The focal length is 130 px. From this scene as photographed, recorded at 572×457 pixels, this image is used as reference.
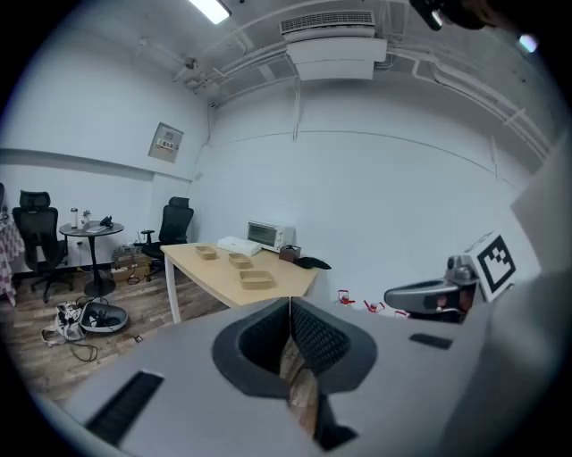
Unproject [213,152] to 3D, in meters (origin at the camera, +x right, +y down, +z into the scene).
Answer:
(-1.311, -1.362, 2.001)

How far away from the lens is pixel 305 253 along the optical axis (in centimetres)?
137.0

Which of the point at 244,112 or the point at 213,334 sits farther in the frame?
the point at 244,112

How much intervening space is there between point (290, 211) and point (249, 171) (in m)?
0.809

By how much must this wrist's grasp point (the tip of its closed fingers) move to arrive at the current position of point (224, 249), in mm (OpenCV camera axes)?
(-534, 116, 949)

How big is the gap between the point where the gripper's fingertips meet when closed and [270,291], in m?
0.543

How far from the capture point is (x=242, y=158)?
1.719 metres

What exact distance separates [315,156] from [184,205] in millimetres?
2032

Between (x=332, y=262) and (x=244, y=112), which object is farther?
(x=244, y=112)

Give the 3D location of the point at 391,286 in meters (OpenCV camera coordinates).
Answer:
(0.990, 0.555, 1.047)

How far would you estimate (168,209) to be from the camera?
5.535 ft

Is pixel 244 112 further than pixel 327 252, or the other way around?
pixel 244 112

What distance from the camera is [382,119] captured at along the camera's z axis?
3.336 ft

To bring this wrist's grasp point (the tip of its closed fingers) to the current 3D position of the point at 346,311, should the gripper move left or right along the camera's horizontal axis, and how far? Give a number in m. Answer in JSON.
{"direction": "right", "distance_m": 0.031}

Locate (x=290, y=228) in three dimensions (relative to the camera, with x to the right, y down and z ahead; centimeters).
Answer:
(2.2, -1.2, 129.9)

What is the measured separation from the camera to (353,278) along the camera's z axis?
118.6 cm

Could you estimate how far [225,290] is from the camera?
0.520 meters

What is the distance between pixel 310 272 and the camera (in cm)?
91.5

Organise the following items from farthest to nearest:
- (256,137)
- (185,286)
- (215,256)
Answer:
(256,137) → (185,286) → (215,256)

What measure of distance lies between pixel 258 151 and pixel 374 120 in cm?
142.6

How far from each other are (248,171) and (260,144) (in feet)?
1.353

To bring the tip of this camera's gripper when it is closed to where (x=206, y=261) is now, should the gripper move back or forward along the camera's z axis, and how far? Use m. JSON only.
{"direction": "forward", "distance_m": 0.652}

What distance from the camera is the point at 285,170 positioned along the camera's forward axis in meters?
1.460

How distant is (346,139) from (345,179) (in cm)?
46.3

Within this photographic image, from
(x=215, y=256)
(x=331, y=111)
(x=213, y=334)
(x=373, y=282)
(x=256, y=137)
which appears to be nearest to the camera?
(x=213, y=334)

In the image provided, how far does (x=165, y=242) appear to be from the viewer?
1.636 m

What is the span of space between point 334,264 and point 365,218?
1.758 feet
